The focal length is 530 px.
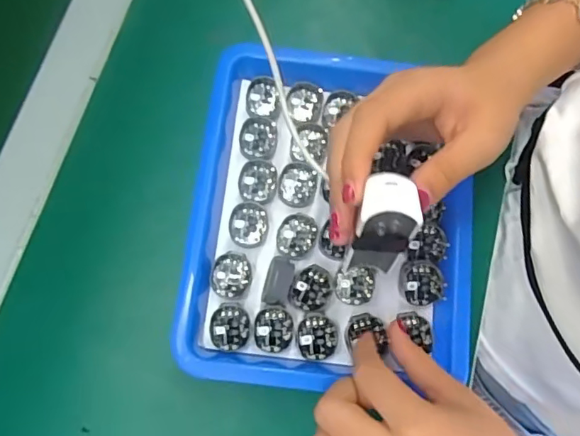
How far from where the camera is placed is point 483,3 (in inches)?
15.57

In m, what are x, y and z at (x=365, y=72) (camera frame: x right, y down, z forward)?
(0.052, -0.100, 0.359)

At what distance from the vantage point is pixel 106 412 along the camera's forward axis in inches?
12.46

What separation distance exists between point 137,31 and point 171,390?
24.8 centimetres

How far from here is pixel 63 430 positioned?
311mm

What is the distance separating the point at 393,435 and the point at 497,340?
13.0 centimetres

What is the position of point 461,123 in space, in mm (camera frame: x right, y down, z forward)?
(87, -48, 267)

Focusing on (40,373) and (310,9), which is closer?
(40,373)

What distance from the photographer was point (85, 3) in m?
0.387

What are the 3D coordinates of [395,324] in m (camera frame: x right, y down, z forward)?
(0.064, 0.065, 0.320)

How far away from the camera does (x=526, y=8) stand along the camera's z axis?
32.1 centimetres

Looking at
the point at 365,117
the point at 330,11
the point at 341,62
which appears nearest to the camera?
the point at 365,117

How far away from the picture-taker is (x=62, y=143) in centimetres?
36.2

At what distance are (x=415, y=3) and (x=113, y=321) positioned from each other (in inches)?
12.46

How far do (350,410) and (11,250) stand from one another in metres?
0.234

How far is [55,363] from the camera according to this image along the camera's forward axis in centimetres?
32.2

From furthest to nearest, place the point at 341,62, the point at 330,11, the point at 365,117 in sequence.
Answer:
the point at 330,11
the point at 341,62
the point at 365,117

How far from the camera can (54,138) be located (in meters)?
0.361

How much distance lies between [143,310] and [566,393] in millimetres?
278

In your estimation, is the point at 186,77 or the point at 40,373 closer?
the point at 40,373

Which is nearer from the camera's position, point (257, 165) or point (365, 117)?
point (365, 117)

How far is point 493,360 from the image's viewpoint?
14.03 inches

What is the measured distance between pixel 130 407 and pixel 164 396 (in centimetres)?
2.1
